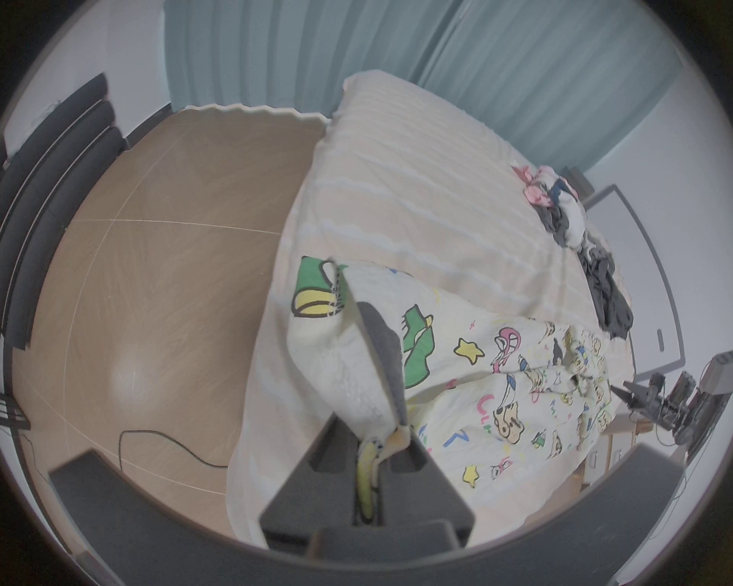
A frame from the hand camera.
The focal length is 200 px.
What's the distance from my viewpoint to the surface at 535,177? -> 0.504 m.
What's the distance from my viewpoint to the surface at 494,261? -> 0.249 m.
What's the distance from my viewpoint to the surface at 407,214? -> 0.223 m.
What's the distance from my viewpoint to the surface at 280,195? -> 0.695 m.
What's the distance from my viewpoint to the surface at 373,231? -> 0.196 m.
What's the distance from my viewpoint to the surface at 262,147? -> 0.773 m.
